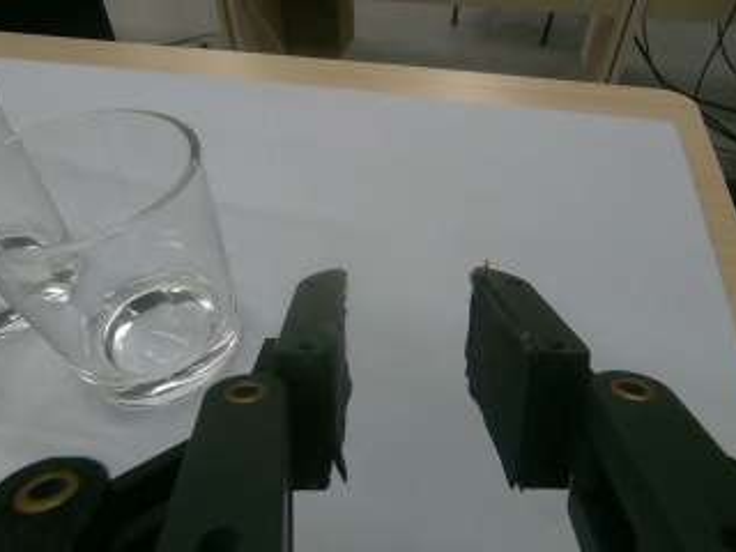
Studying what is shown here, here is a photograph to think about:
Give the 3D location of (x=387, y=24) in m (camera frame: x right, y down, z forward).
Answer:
(0.086, -1.125, 2.228)

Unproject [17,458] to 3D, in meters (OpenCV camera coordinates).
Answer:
(-0.124, 0.065, 0.174)

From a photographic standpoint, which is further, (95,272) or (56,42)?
(56,42)

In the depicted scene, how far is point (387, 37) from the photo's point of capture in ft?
6.965

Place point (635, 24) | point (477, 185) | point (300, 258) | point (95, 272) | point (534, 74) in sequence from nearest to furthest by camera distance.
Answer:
point (95, 272) < point (300, 258) < point (477, 185) < point (635, 24) < point (534, 74)

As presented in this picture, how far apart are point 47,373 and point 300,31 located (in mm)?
2039

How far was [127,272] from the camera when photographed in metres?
0.136

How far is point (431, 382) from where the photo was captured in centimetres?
19.1

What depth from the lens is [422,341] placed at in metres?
0.204

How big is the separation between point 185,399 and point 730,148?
176.7cm

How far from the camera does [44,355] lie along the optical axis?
0.668 feet

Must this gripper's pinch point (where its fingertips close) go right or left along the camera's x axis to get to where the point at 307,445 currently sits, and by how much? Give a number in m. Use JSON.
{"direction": "left", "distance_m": 0.018}

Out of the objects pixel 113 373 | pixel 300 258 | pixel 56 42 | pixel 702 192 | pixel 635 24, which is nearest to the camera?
pixel 113 373

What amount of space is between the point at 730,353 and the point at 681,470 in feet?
0.583

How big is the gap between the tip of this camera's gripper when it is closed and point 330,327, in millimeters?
32

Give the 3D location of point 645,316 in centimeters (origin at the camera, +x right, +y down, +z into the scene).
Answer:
(11.7, 1.7, 21.1)

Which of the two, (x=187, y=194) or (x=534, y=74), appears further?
(x=534, y=74)

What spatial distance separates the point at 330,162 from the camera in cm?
29.5

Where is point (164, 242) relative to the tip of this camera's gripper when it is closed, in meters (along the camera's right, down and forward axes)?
(-0.065, -0.016, 0.027)

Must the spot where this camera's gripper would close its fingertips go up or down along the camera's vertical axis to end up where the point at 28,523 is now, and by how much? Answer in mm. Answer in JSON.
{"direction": "down", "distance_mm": 19}

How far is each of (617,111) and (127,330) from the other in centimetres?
36.1

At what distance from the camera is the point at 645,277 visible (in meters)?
0.226

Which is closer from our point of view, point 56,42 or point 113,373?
point 113,373

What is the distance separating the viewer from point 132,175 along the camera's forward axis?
18.1 centimetres

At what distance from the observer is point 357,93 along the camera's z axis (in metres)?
0.355

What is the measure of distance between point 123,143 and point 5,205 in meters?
0.042

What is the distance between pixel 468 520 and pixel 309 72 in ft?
1.240
